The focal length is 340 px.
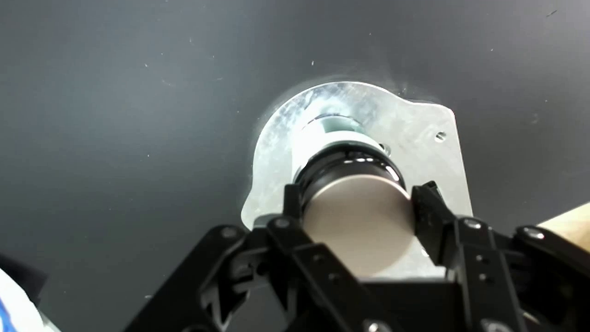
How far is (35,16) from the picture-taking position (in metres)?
0.255

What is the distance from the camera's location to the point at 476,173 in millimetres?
288

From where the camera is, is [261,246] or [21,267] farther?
[21,267]

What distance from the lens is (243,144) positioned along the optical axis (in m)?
0.283

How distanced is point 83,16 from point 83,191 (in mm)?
146

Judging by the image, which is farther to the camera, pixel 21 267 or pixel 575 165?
pixel 21 267

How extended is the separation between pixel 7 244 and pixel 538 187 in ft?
1.592

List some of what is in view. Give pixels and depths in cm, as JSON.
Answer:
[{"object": "silver plate", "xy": [433, 161], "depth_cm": 26.5}, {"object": "black table", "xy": [138, 139], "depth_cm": 28.3}]

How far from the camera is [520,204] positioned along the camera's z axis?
29.6 centimetres

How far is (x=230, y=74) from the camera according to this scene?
0.868 feet

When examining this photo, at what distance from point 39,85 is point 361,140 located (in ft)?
0.852

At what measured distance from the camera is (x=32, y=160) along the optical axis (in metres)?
0.292

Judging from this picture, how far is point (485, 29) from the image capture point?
25.2 centimetres

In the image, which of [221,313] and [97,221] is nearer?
[221,313]

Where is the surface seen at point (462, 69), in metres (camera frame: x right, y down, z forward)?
(0.128, -0.076, 0.261)

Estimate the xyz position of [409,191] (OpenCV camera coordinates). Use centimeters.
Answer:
(9.1, 1.9, 27.5)

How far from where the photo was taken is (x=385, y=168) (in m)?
0.166

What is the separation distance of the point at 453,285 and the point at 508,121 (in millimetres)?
229
